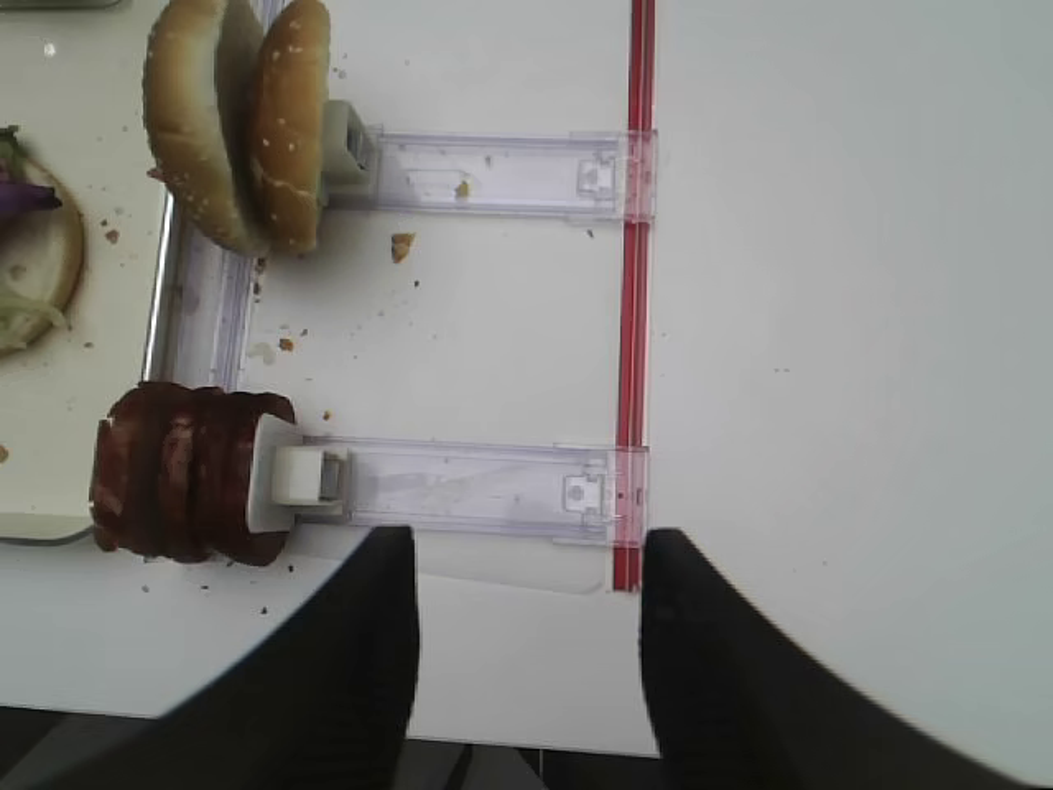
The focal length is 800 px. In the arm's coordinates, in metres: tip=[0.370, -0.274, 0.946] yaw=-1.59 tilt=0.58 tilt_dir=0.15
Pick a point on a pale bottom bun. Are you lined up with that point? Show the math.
Pale bottom bun: pixel (41, 242)
Where the gripper would land: (579, 551)
Offset right in the picture ~ -0.211 m
Offset up in the picture ~ 0.118 m
Picture right, in the arm's axes = (cos(yaw), sin(yaw)) = (cos(-1.59), sin(-1.59)) = (-0.019, -1.000)
Picture up, in the arm's axes = (-sin(yaw), cos(yaw)) = (1.000, -0.019)
Move = offset right * picture right + offset up * picture up = -0.211 * (-0.019, -1.000) + 0.118 * (1.000, -0.019) = (0.122, 0.209) m
Target = tip + move = (0.370, -0.274) + (0.122, 0.209) = (0.492, -0.065) m
Distance to move = sqrt(0.122**2 + 0.209**2) = 0.242 m
Lined up (within 0.02 m)? 0.242 >= 0.02, so no
